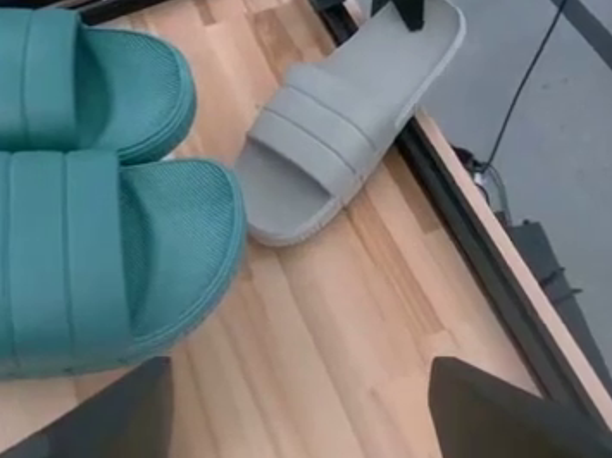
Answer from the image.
Which way does the teal slide located at (x=68, y=267) slide in the picture if it's pulled toward the grey slide located at (x=328, y=123), right or left? -> right
If a sensor reports each object's distance from the lens in meters, which reading would be higher, the teal slide located at (x=68, y=267) or the grey slide located at (x=328, y=123)? -> the grey slide
Which of the teal slide located at (x=68, y=267) or the grey slide located at (x=328, y=123) would a wiper moving downward from the image's top border reach sooner? -> the grey slide
Pulling a blind down over this picture from the top, which disappears first: the grey slide located at (x=328, y=123) or the teal slide located at (x=68, y=267)? -> the grey slide
If x runs from the photo's left edge rightward, is the teal slide located at (x=68, y=267)'s x minus the grey slide located at (x=328, y=123)'s x positive? -> no
